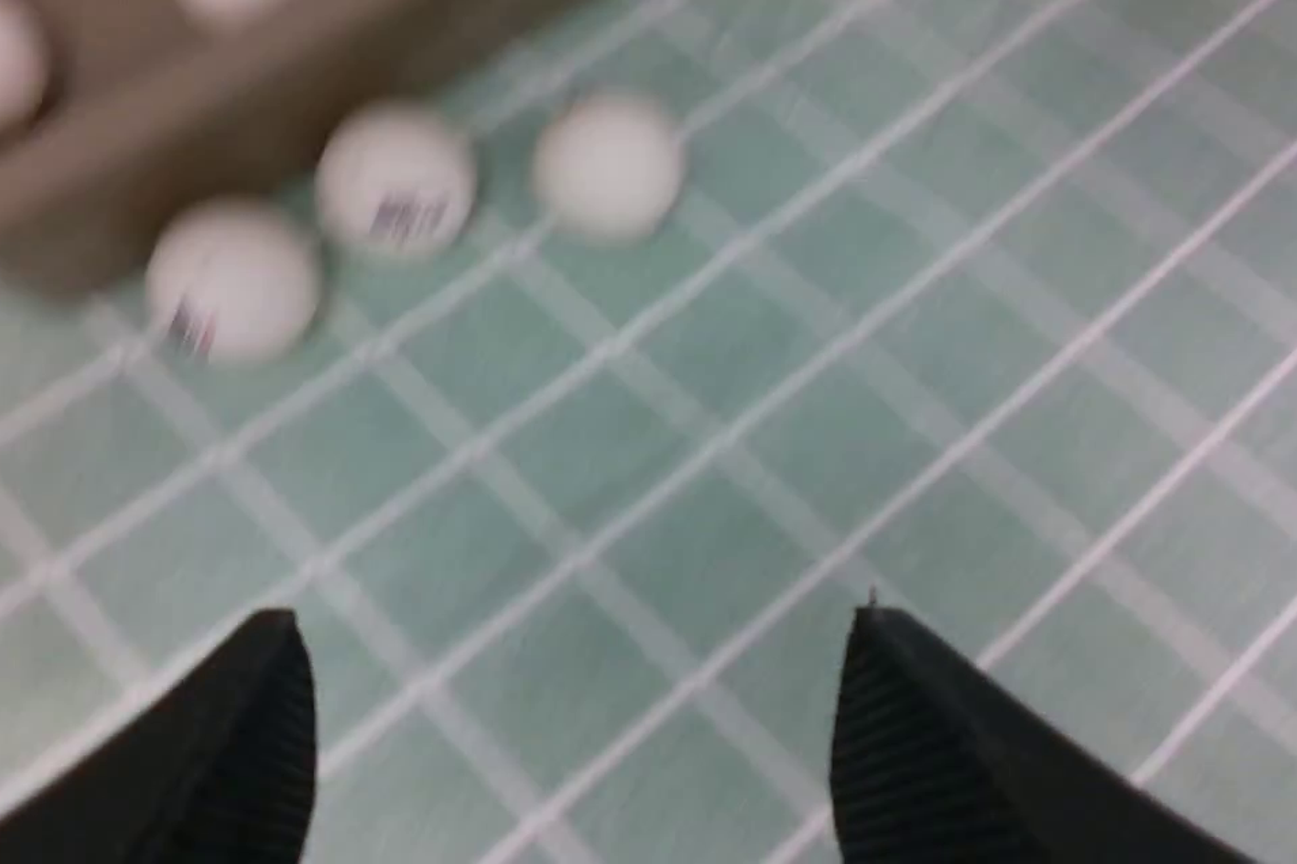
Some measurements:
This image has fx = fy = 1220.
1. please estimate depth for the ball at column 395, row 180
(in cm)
Approximately 28.9 centimeters.
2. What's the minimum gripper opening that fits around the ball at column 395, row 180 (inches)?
I'd estimate 1.5 inches.
